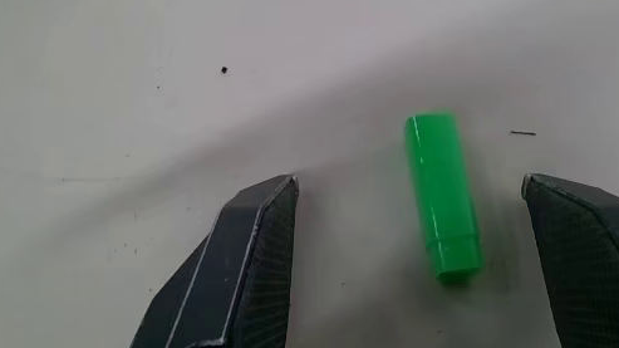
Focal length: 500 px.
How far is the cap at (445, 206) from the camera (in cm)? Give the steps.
True size ≈ 3.6 cm
Opposite edges: (425, 113), (462, 283)
Size in pixels = √((462 - 425)² + (283 - 113)²) = 174 px
Depth = focal length · true size / size in pixels = 500 · 3.6 / 174 = 10.3 cm
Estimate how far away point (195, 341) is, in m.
0.058
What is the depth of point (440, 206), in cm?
9.8
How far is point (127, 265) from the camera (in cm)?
10.3
